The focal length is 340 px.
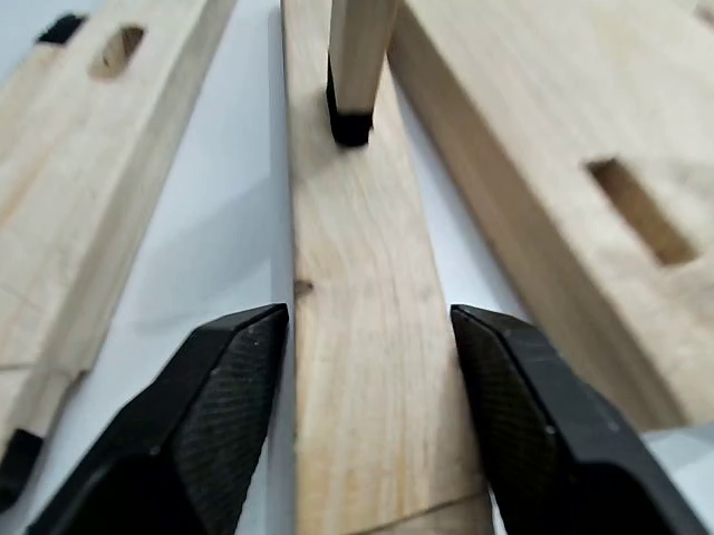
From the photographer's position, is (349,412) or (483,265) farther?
(483,265)

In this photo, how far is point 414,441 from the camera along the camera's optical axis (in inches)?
2.77

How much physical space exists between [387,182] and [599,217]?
57 mm

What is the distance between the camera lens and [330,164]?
3.89 inches

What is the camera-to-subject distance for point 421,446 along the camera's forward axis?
0.230 feet

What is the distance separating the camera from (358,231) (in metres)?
0.09

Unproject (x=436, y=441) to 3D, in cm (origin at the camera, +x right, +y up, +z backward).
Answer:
(1.5, -3.1, -7.0)

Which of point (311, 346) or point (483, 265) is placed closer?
point (311, 346)

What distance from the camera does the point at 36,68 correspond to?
0.367 feet

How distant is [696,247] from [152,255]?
150mm

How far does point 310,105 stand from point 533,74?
76 mm

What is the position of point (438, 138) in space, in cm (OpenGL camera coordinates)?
(2.9, 5.9, -13.0)

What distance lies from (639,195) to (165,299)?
0.14 meters

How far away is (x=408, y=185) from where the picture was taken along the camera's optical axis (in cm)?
9.6

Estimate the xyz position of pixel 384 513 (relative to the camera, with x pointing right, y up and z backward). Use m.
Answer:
(0.004, -0.041, -0.063)

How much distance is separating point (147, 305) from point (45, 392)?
0.03 metres

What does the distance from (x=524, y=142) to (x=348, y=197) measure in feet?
0.18

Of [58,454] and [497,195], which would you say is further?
[497,195]

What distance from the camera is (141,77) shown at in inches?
4.41

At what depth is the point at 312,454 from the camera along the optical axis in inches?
2.67

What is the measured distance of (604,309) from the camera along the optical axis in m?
0.08
